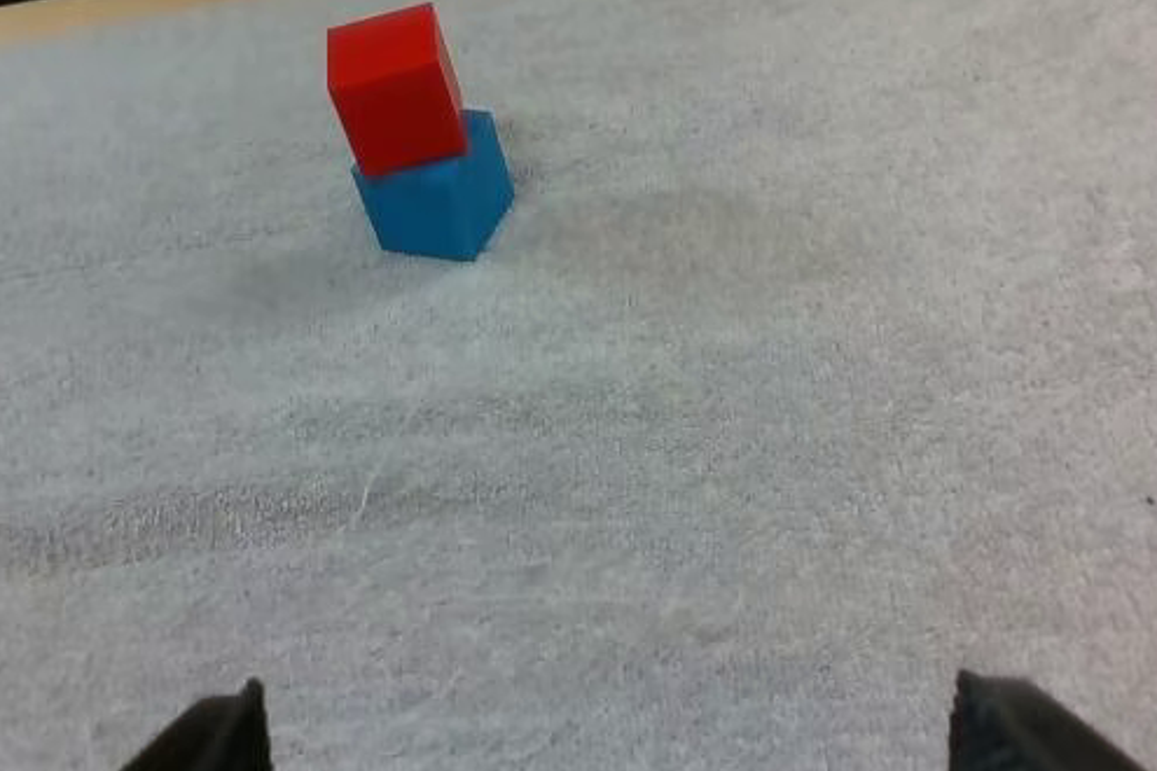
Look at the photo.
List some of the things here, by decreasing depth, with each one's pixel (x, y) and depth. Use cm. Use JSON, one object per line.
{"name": "blue cube", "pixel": [447, 209], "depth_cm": 50.5}
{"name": "red cube", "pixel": [393, 89], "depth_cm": 47.7}

